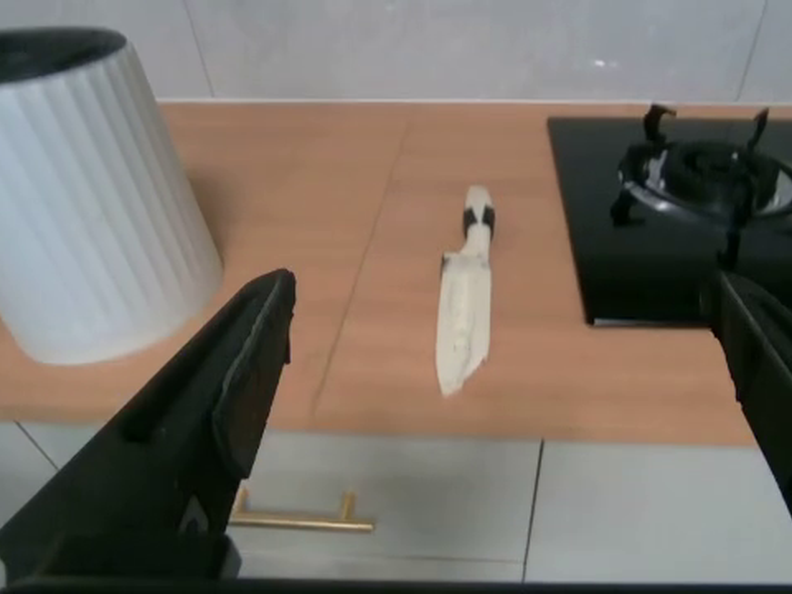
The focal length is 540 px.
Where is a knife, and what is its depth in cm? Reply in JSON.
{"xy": [464, 306], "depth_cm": 42.0}
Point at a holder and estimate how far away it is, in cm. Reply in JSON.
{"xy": [70, 197], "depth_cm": 34.4}
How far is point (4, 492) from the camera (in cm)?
46.7
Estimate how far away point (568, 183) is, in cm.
55.7
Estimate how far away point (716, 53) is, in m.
0.711
